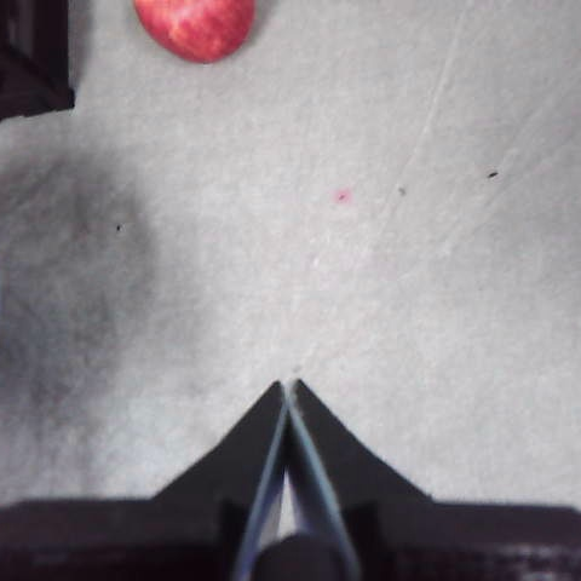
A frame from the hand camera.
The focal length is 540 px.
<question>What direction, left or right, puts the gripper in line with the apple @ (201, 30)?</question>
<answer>To bring the tool in line with the apple @ (201, 30), nudge it left.</answer>
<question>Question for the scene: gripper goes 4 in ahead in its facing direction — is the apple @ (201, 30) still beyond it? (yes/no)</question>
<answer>Yes</answer>
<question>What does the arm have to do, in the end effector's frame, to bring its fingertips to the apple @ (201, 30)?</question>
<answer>The TCP reaches the apple @ (201, 30) after a tool-frame translation of 2.2 in to the left, 3.9 in up and 10.3 in forward.</answer>
